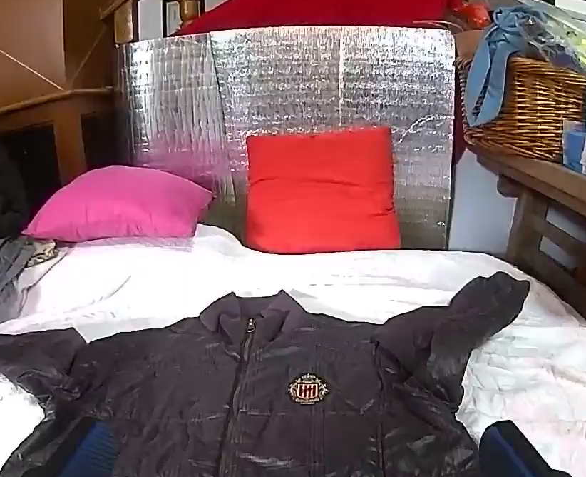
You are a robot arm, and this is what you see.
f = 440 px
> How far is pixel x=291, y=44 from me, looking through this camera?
Roughly 117.8 cm
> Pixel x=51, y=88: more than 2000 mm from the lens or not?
No
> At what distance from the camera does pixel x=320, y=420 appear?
Roughly 46.2 cm
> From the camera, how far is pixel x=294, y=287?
Roughly 83.8 cm
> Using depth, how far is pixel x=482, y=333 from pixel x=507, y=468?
Roughly 45.4 cm
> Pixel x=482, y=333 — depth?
Roughly 49.4 cm
